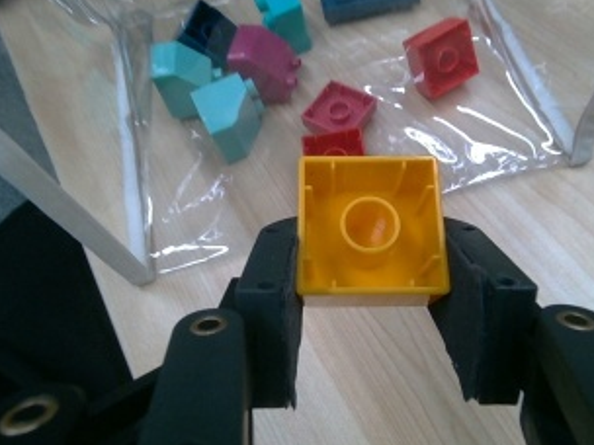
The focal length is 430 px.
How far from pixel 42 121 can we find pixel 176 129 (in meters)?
0.097

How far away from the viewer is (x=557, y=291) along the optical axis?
7.49 inches

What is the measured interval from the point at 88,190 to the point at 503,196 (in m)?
0.236

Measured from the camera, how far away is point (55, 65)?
1.023 ft

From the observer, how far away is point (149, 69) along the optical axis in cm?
29.3

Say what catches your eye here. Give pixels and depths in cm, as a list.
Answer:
- orange-yellow building block (372, 229): 10.5 cm

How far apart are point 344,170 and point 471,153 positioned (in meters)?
0.150

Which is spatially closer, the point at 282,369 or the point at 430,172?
the point at 282,369

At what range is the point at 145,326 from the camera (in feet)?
0.724

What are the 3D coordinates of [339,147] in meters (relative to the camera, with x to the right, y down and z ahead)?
(0.023, -0.040, 0.222)

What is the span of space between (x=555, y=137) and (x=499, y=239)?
0.225ft

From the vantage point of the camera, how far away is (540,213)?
0.206 m

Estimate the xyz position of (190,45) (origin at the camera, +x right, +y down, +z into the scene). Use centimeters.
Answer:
(-6.4, -10.7, 26.1)

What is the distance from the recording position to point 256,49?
0.241m

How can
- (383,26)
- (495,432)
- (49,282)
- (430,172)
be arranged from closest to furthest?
(430,172)
(495,432)
(383,26)
(49,282)

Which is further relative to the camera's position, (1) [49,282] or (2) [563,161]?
(1) [49,282]

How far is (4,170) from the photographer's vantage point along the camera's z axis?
147 millimetres

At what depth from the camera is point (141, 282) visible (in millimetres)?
226
